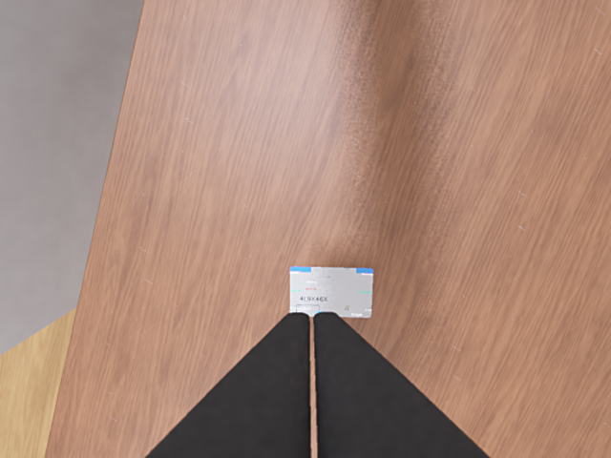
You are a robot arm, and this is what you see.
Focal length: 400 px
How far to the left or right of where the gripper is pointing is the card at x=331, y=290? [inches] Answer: 0.9 in right
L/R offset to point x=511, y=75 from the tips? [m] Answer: 0.189 m right
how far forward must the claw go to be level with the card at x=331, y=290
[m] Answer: 0.282 m
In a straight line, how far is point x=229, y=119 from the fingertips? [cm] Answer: 30.7 cm
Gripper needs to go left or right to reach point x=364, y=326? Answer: right
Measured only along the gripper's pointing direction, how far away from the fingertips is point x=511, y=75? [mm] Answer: 274 mm
